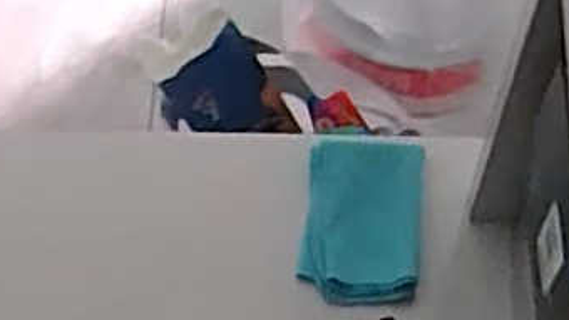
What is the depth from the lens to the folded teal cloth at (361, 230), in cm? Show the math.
Edges: (361, 136), (361, 305)
Real span across the view: about 7.2 cm
Apparent span = 305 - 136 = 169 px
Focal length: about 1030 px
Depth = focal length * real span / apparent span = 1030 * 7.2 / 169 = 43.9 cm
